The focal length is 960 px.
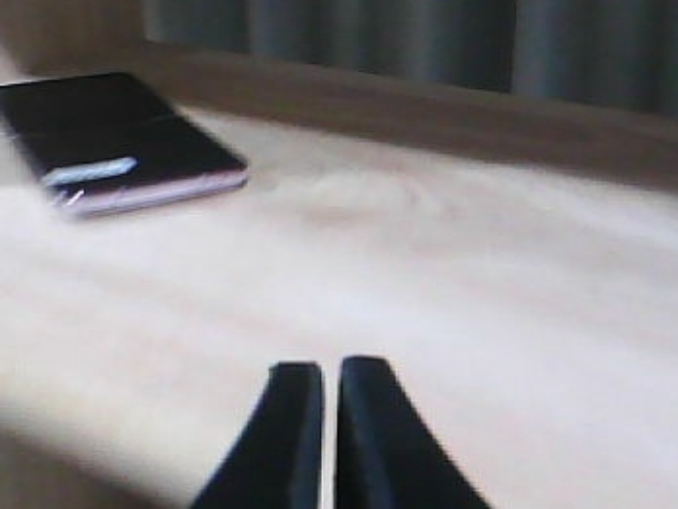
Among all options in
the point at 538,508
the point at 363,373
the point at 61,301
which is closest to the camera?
the point at 363,373

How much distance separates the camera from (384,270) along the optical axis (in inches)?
12.37

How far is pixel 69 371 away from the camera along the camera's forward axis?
0.863ft

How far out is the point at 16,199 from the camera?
1.233ft

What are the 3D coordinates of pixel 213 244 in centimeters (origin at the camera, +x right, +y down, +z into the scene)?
(-4.4, -0.3, 33.5)

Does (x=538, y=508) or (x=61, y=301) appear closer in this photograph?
(x=538, y=508)

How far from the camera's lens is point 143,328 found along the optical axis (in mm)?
282

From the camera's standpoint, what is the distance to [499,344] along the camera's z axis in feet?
0.894

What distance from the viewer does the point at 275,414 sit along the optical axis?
99 millimetres

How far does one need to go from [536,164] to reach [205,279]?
0.158 m

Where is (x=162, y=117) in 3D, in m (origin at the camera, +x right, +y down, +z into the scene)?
(-0.082, -0.063, 0.442)

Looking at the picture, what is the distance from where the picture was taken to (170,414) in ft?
0.801

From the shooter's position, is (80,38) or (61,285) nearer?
(61,285)

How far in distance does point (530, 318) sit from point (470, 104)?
217 mm

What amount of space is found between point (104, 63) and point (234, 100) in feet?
0.321

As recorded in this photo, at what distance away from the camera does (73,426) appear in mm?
246

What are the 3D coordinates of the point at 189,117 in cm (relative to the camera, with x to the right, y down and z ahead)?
(-7.1, -6.5, 45.8)

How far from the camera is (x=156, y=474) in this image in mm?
232

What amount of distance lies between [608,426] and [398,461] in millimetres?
159

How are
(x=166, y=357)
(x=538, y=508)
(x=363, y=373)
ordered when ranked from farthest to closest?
(x=166, y=357)
(x=538, y=508)
(x=363, y=373)

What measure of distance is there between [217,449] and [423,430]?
0.142 meters

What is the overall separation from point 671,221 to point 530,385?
4.80 inches

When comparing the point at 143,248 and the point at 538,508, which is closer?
the point at 538,508
